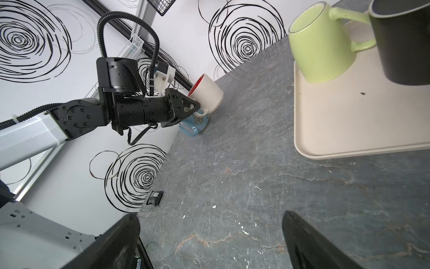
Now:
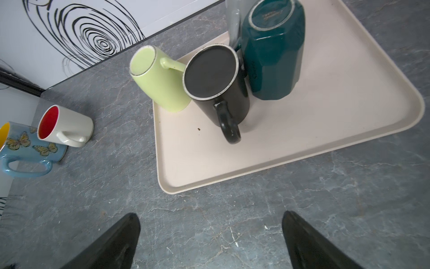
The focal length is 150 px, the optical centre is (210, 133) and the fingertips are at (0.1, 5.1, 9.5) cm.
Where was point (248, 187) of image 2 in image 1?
out of view
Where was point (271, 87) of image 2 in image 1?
out of view
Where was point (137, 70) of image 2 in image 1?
[298, 26]
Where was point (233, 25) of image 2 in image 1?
out of view
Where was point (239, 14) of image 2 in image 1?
out of view
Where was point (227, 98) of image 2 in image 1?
out of view
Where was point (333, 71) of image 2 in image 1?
out of view
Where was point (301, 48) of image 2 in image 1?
out of view
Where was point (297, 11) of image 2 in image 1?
out of view
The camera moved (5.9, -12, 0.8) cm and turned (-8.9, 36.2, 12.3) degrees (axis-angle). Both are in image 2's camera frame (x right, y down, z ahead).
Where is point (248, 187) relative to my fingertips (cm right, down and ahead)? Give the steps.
Same point in image 1: out of view, so can't triangulate
Estimated depth ≈ 23.2 cm
Right of the camera ≈ 5.8 cm
Down from the camera ≈ 7.7 cm
From the fingertips = (right, down, depth) - fingertips = (5.8, 7.7, 23.2) - (0.1, 5.1, 9.5) = (5.7, 2.6, 13.7) cm
Would the fingertips close on that exact spot? no
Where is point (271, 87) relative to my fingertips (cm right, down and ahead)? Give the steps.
Same point in image 1: out of view, so can't triangulate
Estimated depth ≈ 22.1 cm
Right of the camera ≈ 9.0 cm
Down from the camera ≈ -6.3 cm
From the fingertips = (right, down, depth) - fingertips = (9.0, -6.3, 22.1) - (0.1, 5.1, 9.5) = (8.9, -11.4, 12.6) cm
Would the fingertips close on that exact spot? no
